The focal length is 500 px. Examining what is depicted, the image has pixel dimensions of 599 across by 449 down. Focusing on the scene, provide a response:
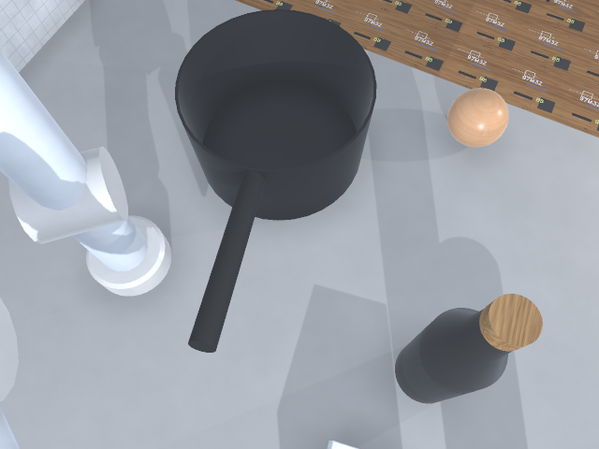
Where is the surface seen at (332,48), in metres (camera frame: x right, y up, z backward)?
(0.037, 0.196, -0.552)

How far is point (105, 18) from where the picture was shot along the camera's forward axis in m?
0.685

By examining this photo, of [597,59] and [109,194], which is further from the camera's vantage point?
[597,59]

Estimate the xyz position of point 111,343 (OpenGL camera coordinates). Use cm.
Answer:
(-19.1, -12.2, -50.7)

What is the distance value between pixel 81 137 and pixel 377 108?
0.366 m

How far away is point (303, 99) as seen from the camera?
24.49 inches

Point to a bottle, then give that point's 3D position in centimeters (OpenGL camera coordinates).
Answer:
(466, 349), at (10.9, -8.2, -32.6)

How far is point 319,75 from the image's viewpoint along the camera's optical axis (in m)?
0.603

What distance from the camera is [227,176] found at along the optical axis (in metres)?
0.487

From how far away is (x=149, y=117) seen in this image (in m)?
0.618

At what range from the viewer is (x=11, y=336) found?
10.15 inches

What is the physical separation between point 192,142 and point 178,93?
0.052 meters

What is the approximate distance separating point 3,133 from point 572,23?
165.7 cm

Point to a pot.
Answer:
(271, 120)

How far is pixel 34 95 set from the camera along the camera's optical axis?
0.994ft

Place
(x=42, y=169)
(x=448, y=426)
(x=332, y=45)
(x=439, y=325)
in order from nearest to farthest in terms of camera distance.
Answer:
(x=42, y=169) → (x=439, y=325) → (x=448, y=426) → (x=332, y=45)

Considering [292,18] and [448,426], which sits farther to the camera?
[292,18]

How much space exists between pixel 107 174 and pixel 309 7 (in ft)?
4.329

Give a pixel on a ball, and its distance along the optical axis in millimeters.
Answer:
(477, 117), 542 millimeters

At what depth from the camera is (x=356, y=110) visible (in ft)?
1.920
